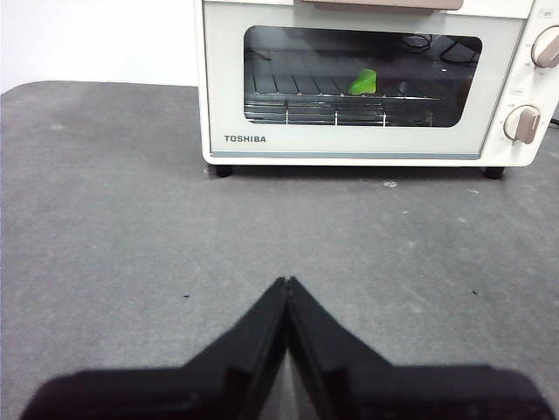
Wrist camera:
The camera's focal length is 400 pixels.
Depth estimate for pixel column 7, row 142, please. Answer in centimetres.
48.6

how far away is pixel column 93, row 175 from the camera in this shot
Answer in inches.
16.9

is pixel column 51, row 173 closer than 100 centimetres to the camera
yes

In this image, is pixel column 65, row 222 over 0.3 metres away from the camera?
yes

